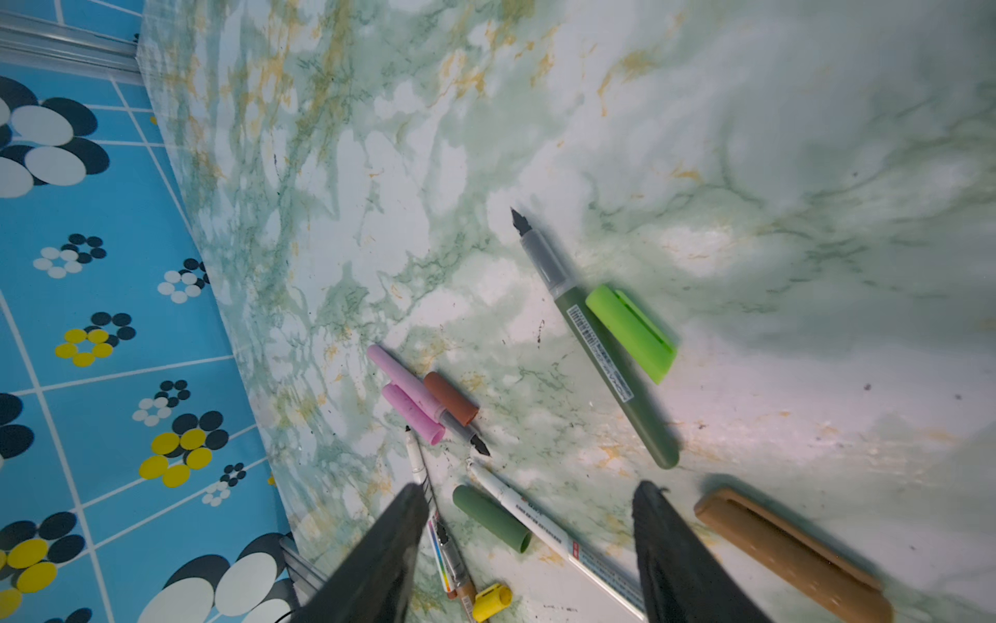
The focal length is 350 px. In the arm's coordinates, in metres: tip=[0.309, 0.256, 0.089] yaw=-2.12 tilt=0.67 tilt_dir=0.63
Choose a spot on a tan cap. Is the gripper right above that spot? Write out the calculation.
Tan cap: pixel (792, 551)
Going straight down, the gripper lands at: (613, 401)
Gap right in the picture ≈ 0.066 m
Gap up in the picture ≈ -0.035 m
Picture right, in the arm's axes = (cos(yaw), sin(yaw)) = (cos(-2.12), sin(-2.12)) = (-0.522, -0.853)
Picture up, in the arm's axes = (-sin(yaw), cos(yaw)) = (0.853, -0.522)
Move = gap right × picture right + gap up × picture up = 0.066 × (-0.522, -0.853) + (-0.035) × (0.853, -0.522) = (-0.064, -0.038) m
New position = tip + move = (0.309, 0.256) + (-0.064, -0.038) = (0.245, 0.218) m
Distance to move = √((-0.064)² + (-0.038)²) = 0.074 m
Lined up (within 0.02 m)? 0.074 ≥ 0.02, so no
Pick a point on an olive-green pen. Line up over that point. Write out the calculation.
Olive-green pen: pixel (608, 366)
Going straight down, the gripper lands at: (613, 401)
Gap right in the picture ≈ -0.003 m
Gap up in the picture ≈ 0.014 m
Picture right, in the arm's axes = (cos(yaw), sin(yaw)) = (cos(-2.12), sin(-2.12)) = (-0.522, -0.853)
Picture up, in the arm's axes = (-sin(yaw), cos(yaw)) = (0.853, -0.522)
Move = gap right × picture right + gap up × picture up = -0.003 × (-0.522, -0.853) + 0.014 × (0.853, -0.522) = (0.014, -0.005) m
New position = tip + move = (0.309, 0.256) + (0.014, -0.005) = (0.323, 0.251) m
Distance to move = √(0.014² + (-0.005)²) = 0.015 m
Lined up before the move (within 0.02 m)? 0.015 < 0.02, so yes
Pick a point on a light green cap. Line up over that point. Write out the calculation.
Light green cap: pixel (633, 334)
Going straight down, the gripper lands at: (613, 401)
Gap right in the picture ≈ 0.007 m
Gap up in the picture ≈ 0.029 m
Picture right, in the arm's axes = (cos(yaw), sin(yaw)) = (cos(-2.12), sin(-2.12)) = (-0.522, -0.853)
Picture up, in the arm's axes = (-sin(yaw), cos(yaw)) = (0.853, -0.522)
Move = gap right × picture right + gap up × picture up = 0.007 × (-0.522, -0.853) + 0.029 × (0.853, -0.522) = (0.021, -0.021) m
New position = tip + move = (0.309, 0.256) + (0.021, -0.021) = (0.330, 0.235) m
Distance to move = √(0.021² + (-0.021)²) = 0.030 m
Lined up before the move (within 0.02 m)? 0.030 ≥ 0.02, so no
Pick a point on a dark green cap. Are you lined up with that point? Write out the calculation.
Dark green cap: pixel (490, 518)
Going straight down, the gripper lands at: (613, 401)
Gap right in the picture ≈ -0.074 m
Gap up in the picture ≈ -0.099 m
Picture right, in the arm's axes = (cos(yaw), sin(yaw)) = (cos(-2.12), sin(-2.12)) = (-0.522, -0.853)
Picture up, in the arm's axes = (-sin(yaw), cos(yaw)) = (0.853, -0.522)
Move = gap right × picture right + gap up × picture up = -0.074 × (-0.522, -0.853) + (-0.099) × (0.853, -0.522) = (-0.046, 0.115) m
New position = tip + move = (0.309, 0.256) + (-0.046, 0.115) = (0.263, 0.371) m
Distance to move = √((-0.046)² + 0.115²) = 0.124 m
Lined up (within 0.02 m)? 0.124 ≥ 0.02, so no
